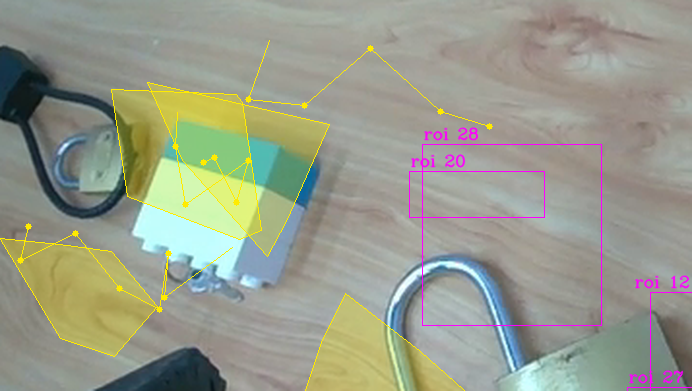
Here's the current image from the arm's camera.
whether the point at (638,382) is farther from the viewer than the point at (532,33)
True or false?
false
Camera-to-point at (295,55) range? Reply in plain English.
Roughly 42.9 cm.
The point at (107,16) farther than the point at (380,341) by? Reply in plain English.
About 15.8 cm.
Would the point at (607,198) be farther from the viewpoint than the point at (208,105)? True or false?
false
